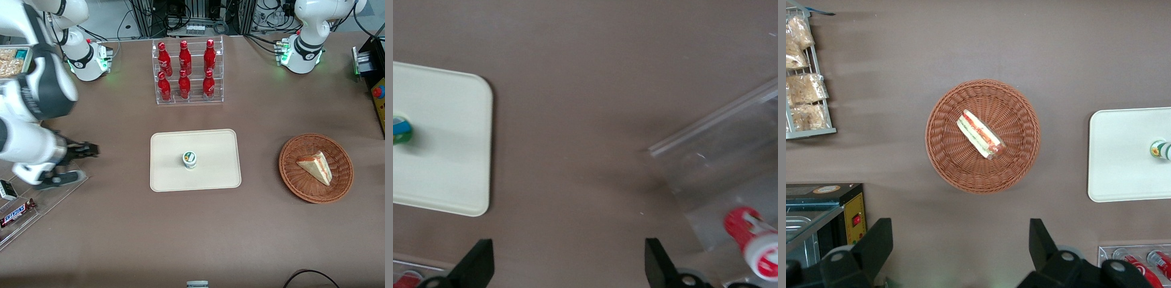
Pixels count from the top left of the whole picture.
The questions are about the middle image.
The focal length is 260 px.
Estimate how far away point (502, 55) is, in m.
0.409
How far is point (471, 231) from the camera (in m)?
0.522
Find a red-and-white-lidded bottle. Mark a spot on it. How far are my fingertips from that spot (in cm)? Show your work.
Where the fingertips would meet: pixel (570, 240), depth ≈ 15.5 cm
Red-and-white-lidded bottle: pixel (761, 242), depth ≈ 29.7 cm
Ahead = object depth − fingertip depth = 29.7 − 15.5 = 14.2 cm
Right of the fingertips ≈ 21.3 cm
Down from the fingertips ≈ 5.2 cm
Total distance = √(ahead² + right² + down²) = √(14.2² + 21.3² + 5.2²) = 26.1 cm
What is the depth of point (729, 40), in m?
0.380
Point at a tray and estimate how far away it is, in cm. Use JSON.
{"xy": [443, 145], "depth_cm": 46.4}
